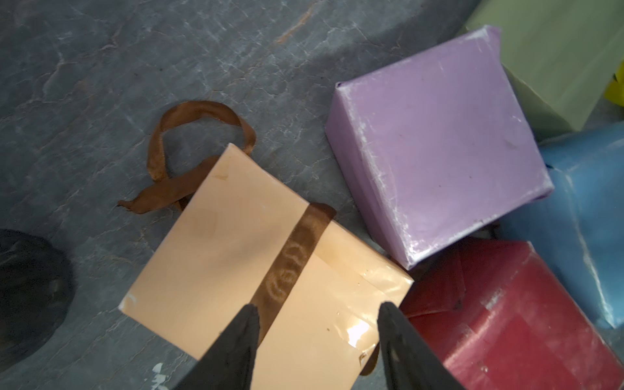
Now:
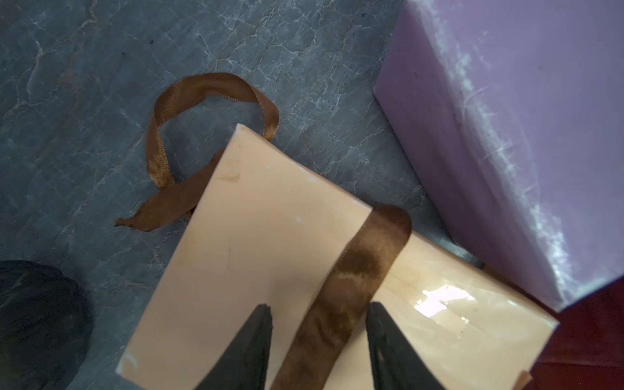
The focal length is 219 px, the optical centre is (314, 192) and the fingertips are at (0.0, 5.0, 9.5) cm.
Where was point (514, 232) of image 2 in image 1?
[386, 222]
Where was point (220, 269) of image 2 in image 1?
[208, 236]
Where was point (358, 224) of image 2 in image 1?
[301, 213]
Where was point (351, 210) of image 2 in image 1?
[297, 204]
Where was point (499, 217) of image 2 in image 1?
[380, 214]
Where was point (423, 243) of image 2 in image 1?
[339, 227]
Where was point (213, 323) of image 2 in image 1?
[198, 274]
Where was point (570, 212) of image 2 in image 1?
[414, 213]
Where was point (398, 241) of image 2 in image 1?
[324, 222]
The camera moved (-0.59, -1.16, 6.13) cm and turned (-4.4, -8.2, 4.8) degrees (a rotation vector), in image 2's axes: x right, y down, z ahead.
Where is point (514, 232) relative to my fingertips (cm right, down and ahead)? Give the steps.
In image 1: (386, 222)
Lens distortion: small
Corrected for the turn = (386, 222) rotated by (4.4, 8.2, -4.8) degrees = (424, 199)
Disparity in x = 424 - 514 = -90 px
Pixels from centre = 424 - 314 = 110 px
Depth = (focal length * move right - pixels from centre * move ahead) / disparity = (219 * (-0.59) - 110 * 6.13) / (-90) = (-129.21 - 674.3) / (-90) = -803.51 / (-90) = 8.9 cm
Right of the camera = (x - centre x) * depth / focal length = (514 - 314) * 8.9 / 219 = 8.1 cm
Down from the camera = (y - centre y) * depth / focal length = (232 - 192) * 8.9 / 219 = 1.6 cm
Offset = (right, down, depth) - fingertips = (8.1, 1.6, 8.9) - (0.0, 5.0, 9.5) = (8.1, -3.4, -0.6) cm
Would closing now pinch that exact spot? no
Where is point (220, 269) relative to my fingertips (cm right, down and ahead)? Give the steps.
In image 1: (208, 236)
Lens distortion: small
Corrected for the turn = (208, 236) rotated by (4.4, 8.2, -4.8) degrees = (249, 224)
Disparity in y = 224 - 269 = -45 px
Pixels from centre = 224 - 192 = 32 px
Depth = (focal length * move down - pixels from centre * move ahead) / disparity = (219 * (-1.16) - 32 * 6.13) / (-45) = (-254.04 - 196.16) / (-45) = -450.2 / (-45) = 10.0 cm
Right of the camera ~ -4.3 cm
Down from the camera ~ 3.3 cm
Offset = (right, down, depth) - fingertips = (-4.3, 3.3, 10.0) - (0.0, 5.0, 9.5) = (-4.3, -1.7, 0.5) cm
Would closing now pinch that exact spot? maybe
